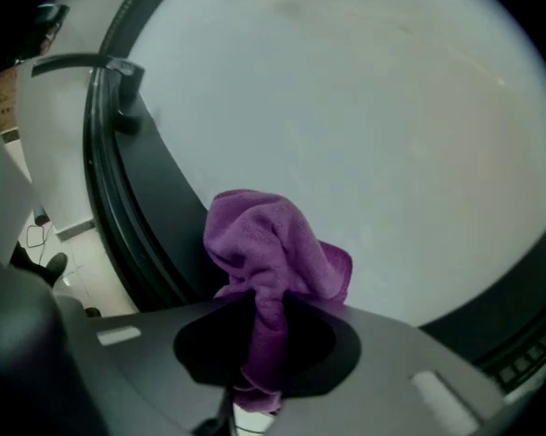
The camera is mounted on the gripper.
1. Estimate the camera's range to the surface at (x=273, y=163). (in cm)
Approximately 12.0cm.
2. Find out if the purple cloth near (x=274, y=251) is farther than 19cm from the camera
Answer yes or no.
No.
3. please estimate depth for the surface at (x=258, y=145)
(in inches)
About 4.7in.
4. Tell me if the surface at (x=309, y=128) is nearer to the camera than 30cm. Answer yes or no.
Yes.
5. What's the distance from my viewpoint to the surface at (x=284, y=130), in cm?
Close to 11.5cm.
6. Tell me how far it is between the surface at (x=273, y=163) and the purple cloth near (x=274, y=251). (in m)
About 0.077m.
